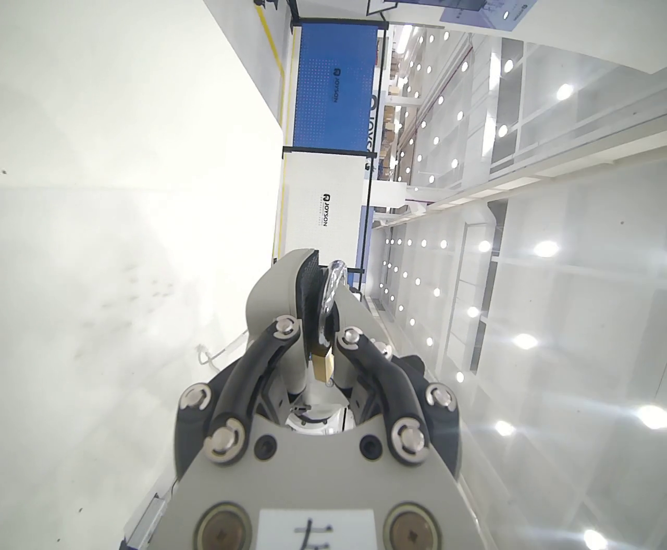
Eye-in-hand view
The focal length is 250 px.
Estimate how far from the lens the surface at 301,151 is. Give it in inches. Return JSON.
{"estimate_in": 119.1}
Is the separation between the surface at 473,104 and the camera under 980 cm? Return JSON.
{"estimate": true}
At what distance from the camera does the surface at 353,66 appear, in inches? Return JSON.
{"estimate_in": 108.8}
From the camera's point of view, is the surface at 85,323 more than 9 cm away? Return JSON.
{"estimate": true}
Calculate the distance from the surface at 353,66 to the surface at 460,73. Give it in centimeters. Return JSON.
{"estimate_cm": 499.3}
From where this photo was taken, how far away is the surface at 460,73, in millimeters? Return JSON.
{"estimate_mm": 5798}
